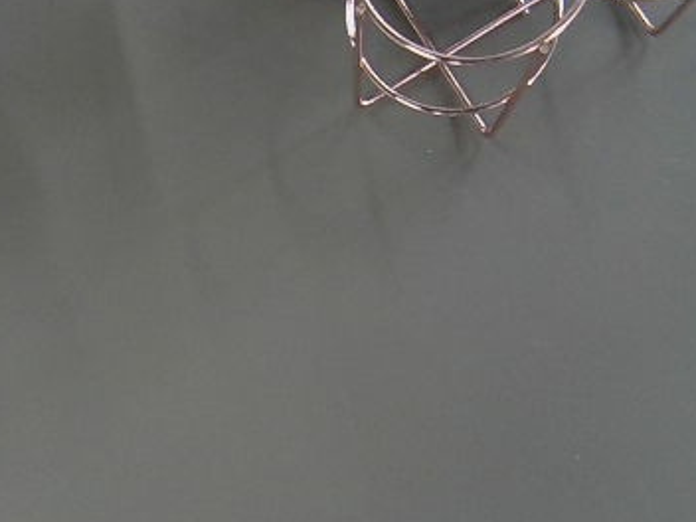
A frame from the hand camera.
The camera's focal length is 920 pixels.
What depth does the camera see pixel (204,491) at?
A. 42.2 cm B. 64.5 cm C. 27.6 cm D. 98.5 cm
A
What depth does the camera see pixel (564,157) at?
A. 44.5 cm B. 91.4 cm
A
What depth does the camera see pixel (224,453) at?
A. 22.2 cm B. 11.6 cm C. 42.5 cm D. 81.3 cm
C
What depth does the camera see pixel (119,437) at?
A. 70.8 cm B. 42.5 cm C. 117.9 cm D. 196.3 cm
B
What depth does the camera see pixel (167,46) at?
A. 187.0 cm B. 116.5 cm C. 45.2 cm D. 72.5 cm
C
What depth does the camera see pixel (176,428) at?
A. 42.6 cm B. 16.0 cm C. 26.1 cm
A
